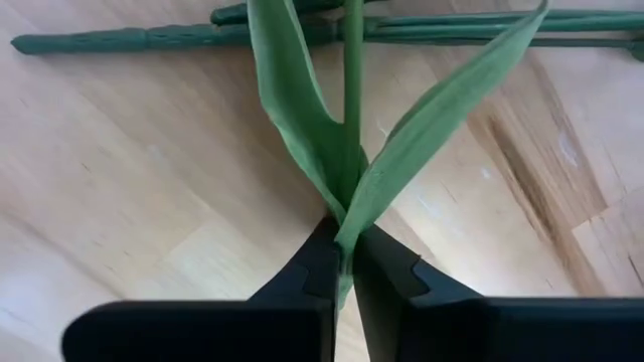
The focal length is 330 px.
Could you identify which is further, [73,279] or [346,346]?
[346,346]

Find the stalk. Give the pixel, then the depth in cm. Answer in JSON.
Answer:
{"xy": [352, 92], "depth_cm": 8.8}

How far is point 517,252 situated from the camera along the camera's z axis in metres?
0.12

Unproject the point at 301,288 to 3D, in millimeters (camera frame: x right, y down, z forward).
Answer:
(-4, 21, 62)

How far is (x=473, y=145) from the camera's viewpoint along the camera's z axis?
3.95 inches

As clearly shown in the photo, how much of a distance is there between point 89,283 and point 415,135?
0.12m

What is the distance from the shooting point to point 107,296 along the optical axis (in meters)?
0.11

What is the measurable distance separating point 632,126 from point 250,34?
0.12 meters

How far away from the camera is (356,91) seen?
0.09 metres

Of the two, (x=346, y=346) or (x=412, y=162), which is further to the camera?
(x=346, y=346)

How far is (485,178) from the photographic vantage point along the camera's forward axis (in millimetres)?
105

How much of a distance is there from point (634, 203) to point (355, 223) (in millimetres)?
102

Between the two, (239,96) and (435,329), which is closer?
(435,329)

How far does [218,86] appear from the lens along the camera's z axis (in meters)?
0.09

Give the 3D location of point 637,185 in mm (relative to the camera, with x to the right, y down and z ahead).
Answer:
(109, 3, 111)

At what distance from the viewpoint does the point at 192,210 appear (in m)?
0.10

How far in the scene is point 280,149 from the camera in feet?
0.32

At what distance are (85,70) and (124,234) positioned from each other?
50mm
